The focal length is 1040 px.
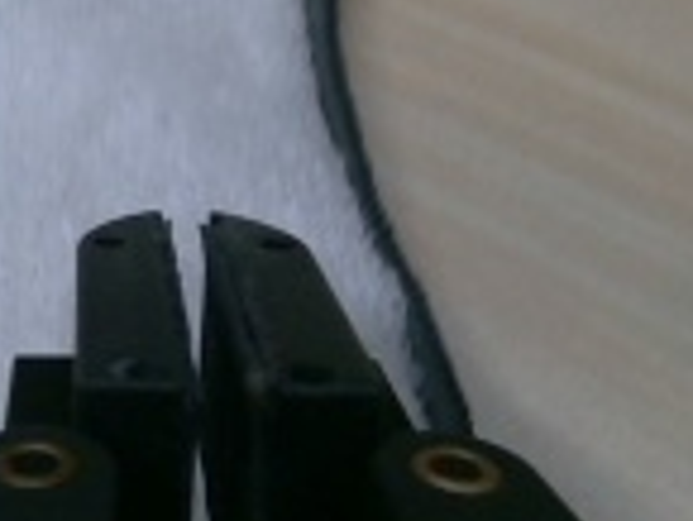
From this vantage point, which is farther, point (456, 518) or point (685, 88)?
point (685, 88)

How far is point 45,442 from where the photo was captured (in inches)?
2.75

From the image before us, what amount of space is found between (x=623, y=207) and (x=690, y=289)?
0.014m

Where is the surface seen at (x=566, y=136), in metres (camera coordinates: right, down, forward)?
(0.031, -0.019, 0.167)

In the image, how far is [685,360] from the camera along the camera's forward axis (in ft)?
0.503

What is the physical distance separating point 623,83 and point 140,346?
0.370ft

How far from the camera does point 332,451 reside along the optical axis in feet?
0.250

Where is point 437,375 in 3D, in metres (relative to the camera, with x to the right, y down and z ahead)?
(0.010, 0.014, 0.133)

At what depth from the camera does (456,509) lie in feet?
0.226

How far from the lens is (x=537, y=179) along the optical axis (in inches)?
6.41

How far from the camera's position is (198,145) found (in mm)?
148

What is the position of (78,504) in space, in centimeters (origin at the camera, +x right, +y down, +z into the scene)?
(-1.7, 1.5, 6.4)

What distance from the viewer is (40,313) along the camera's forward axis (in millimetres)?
129

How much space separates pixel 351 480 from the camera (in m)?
0.077

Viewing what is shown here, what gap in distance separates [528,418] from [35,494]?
9.3 cm

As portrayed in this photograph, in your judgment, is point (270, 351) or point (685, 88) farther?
point (685, 88)

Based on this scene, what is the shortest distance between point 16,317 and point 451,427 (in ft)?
0.179

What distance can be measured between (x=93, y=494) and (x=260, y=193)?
81mm

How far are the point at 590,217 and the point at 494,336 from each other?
0.024 m

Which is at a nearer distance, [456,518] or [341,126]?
[456,518]

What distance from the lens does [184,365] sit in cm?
7.9
